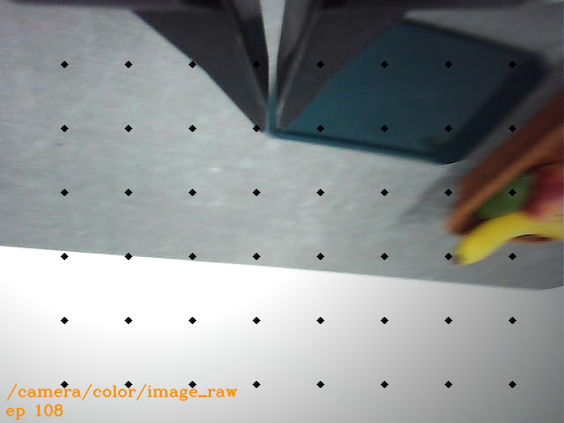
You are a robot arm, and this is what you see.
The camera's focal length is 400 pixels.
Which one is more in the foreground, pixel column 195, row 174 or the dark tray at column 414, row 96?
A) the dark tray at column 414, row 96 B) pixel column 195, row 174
A
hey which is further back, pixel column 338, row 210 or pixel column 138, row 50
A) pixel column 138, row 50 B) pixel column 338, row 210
B
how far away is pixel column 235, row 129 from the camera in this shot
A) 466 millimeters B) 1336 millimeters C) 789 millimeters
A
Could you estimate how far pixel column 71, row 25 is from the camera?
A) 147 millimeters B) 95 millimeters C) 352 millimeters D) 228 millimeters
C
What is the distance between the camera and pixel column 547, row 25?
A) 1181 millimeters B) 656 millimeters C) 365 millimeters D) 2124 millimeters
C
